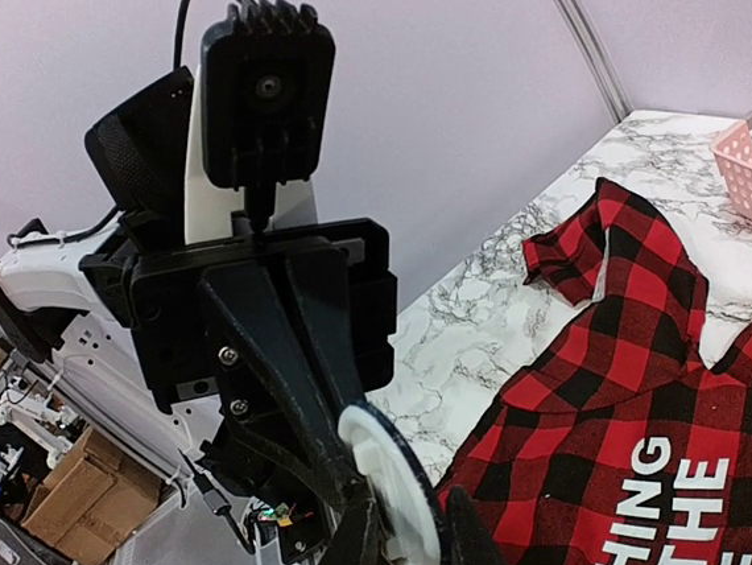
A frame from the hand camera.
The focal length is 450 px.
my fingertips and the garment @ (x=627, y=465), less than 500 millimetres apart? Write 1 for yes and 0 for no. Answer: 1
